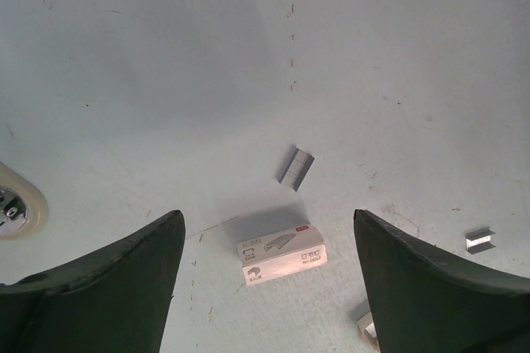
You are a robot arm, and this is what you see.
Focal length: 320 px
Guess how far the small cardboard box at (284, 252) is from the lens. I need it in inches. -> I'd estimate 7.7 in.
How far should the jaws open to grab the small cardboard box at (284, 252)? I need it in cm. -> Somewhere near 2.8 cm.
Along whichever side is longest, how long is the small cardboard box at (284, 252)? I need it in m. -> 0.053 m end to end.
